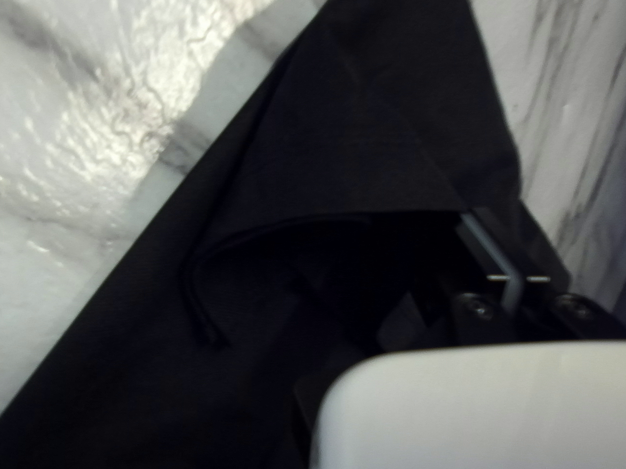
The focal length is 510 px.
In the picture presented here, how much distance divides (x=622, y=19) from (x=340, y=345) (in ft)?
1.144

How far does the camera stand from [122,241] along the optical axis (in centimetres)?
13.7

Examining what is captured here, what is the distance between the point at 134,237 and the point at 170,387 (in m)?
0.051

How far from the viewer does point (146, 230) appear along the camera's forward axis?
5.58 inches

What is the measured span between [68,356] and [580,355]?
11.7 cm

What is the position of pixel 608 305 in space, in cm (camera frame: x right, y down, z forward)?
(29.5, 7.1, 55.3)

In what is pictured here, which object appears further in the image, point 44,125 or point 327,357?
point 327,357

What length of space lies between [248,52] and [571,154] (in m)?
0.304

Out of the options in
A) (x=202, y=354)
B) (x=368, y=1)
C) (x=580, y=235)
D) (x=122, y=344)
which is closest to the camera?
(x=122, y=344)

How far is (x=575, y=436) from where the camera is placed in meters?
0.071

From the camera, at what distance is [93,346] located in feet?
0.441

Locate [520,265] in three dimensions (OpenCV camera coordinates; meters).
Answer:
(0.049, 0.007, 0.129)

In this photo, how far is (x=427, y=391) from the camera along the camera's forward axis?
7.6cm

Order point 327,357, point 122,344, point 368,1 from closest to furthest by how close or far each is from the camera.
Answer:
point 122,344 → point 368,1 → point 327,357

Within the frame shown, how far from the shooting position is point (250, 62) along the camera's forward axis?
0.158 m

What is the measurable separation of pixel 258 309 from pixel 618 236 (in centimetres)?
46.4

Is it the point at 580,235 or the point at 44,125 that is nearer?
the point at 44,125

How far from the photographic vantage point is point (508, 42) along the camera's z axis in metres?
0.281

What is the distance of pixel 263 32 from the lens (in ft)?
0.523

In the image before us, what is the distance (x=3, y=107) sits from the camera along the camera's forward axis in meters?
0.109

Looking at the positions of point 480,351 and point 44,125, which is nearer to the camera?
point 480,351

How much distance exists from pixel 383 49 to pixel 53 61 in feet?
0.404

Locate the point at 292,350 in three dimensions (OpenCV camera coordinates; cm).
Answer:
(-0.8, 4.4, 19.4)
